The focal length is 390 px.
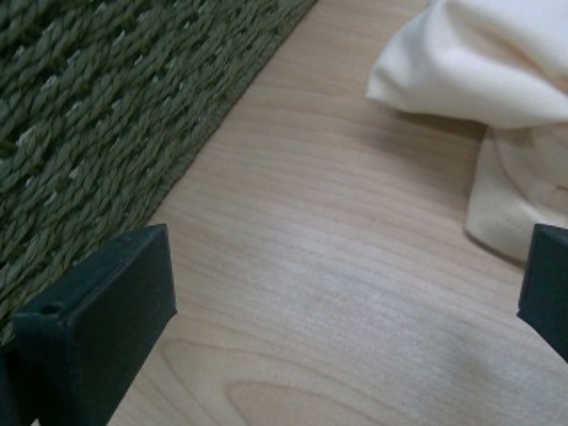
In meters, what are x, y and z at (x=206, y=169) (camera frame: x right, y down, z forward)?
(-0.034, -0.019, 0.173)

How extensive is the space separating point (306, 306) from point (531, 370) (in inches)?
2.94

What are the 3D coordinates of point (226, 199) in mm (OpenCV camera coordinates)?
(-24, -6, 164)

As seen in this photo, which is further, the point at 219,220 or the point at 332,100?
the point at 332,100

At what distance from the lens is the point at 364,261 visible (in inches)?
5.54

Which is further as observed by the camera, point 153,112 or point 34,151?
point 153,112

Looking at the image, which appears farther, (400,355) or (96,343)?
(400,355)

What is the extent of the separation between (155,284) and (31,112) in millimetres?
61

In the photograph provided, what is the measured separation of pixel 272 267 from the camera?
0.479 ft

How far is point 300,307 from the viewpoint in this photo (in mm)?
137

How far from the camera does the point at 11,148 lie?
0.105 meters

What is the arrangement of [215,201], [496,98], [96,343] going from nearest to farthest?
1. [96,343]
2. [496,98]
3. [215,201]

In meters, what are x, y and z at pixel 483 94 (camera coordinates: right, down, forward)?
(0.059, -0.035, 0.110)

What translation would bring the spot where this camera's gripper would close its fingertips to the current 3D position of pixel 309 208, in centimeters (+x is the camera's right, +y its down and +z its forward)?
(-0.7, -0.8, 4.4)

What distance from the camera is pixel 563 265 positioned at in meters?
0.074

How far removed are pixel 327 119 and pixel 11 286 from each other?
13.2 centimetres

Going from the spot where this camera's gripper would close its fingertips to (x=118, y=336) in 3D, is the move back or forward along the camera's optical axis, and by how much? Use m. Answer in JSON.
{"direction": "back", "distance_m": 0.040}

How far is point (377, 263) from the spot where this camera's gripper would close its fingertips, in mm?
35

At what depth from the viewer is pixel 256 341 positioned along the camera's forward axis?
134mm

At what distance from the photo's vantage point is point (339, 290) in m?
0.137

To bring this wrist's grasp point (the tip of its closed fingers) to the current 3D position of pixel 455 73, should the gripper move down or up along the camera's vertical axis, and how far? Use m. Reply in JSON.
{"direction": "up", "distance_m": 0.049}

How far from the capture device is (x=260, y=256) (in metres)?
0.149

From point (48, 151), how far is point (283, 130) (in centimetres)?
9.4

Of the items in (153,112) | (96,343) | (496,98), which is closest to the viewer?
(96,343)

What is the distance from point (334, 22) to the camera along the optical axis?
209mm

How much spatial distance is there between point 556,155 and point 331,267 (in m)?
0.081

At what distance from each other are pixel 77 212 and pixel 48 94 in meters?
0.038
